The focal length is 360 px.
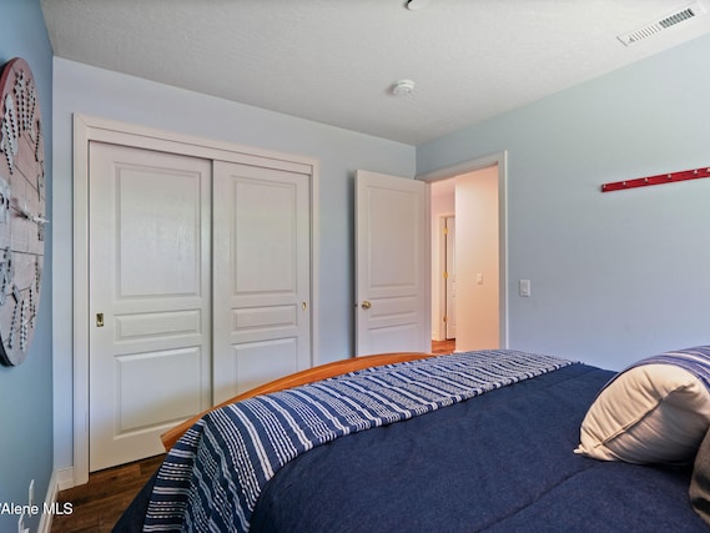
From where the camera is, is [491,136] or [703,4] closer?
[703,4]

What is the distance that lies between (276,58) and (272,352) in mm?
1979

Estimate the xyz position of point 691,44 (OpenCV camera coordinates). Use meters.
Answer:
(1.78, -1.18, 1.96)

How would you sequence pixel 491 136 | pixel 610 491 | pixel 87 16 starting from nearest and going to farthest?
pixel 610 491
pixel 87 16
pixel 491 136

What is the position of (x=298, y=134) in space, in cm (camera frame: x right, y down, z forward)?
(-45, -106, 285)

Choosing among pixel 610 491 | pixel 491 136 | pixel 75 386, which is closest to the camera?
pixel 610 491

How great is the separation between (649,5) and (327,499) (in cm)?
236

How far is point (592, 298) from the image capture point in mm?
2347

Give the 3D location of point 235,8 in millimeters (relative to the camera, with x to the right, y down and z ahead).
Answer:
(-548, -1176, 1610)

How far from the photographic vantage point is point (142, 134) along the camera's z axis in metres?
2.18

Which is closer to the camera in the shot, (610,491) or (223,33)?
(610,491)

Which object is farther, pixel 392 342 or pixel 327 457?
pixel 392 342

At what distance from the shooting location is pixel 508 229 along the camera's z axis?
279cm

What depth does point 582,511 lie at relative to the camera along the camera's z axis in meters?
0.68

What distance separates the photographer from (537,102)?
8.55 feet

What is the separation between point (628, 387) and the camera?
33.8 inches

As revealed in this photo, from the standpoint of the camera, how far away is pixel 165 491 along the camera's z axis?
1.07m

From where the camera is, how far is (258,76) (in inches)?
86.7

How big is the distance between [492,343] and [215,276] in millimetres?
3163

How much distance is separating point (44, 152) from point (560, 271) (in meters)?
3.02

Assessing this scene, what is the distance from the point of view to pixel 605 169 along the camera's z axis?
229 cm

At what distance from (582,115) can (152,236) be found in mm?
2896

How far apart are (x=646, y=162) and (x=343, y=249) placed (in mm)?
2086
